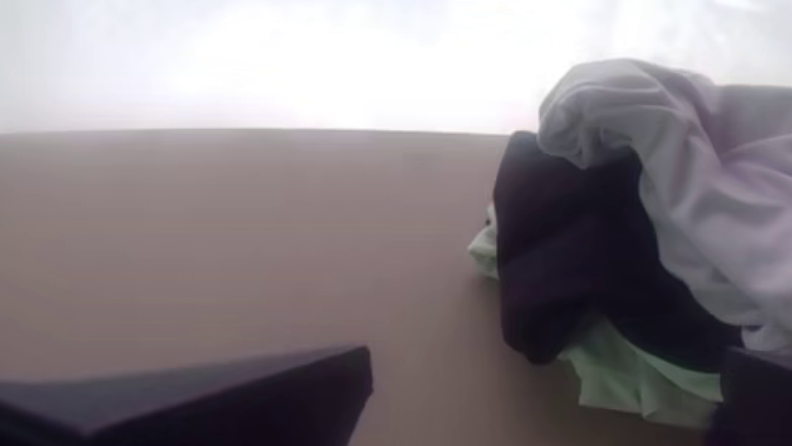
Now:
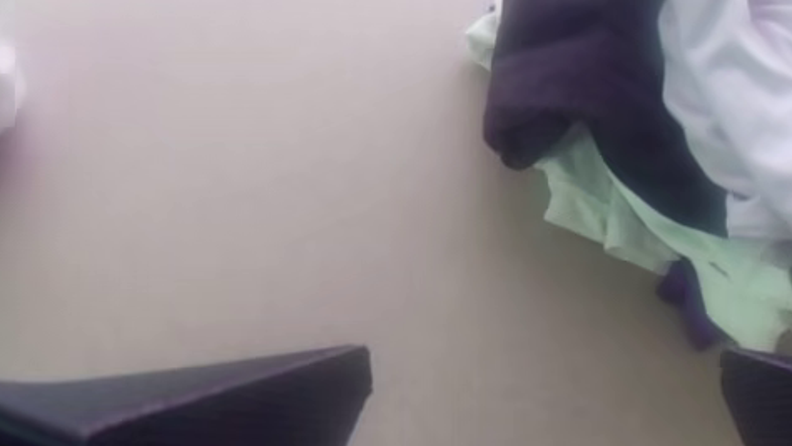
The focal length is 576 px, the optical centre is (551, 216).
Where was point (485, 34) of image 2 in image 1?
[486, 246]
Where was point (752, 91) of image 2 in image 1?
[738, 228]
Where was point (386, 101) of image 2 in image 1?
[407, 324]
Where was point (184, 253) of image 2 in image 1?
out of view
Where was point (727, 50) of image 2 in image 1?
[707, 199]
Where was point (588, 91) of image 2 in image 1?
[591, 273]
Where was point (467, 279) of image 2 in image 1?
out of view
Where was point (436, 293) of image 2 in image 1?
out of view
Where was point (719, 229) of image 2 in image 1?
hidden
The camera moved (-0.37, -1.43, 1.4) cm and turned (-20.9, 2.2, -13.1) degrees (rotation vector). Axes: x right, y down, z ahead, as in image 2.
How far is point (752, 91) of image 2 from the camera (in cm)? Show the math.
In image 1: (738, 228)
Lens distortion: too large to triangulate
Depth by eye: about 25.3 cm
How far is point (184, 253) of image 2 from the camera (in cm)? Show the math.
In image 1: out of view, so can't triangulate
Depth by eye: about 28.1 cm
